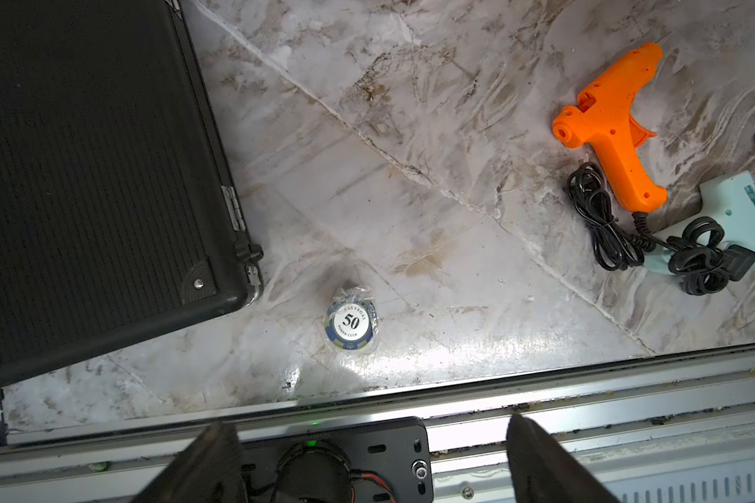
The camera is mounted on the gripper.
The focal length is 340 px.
How far forward is the black case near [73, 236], measured from the fingertips along where the gripper points (millimetres)? Digits only.
137
Tell me how to nudge the arm so it's aiming right at the orange gun. I need it in millimetres. Digits only. Positive means right and down.
(185, -46)
how far do the fingers have to go forward to get to the orange gun
I need it in millimetres. Digits only.
228
Left of the end effector or right of it, where's the black case?
left
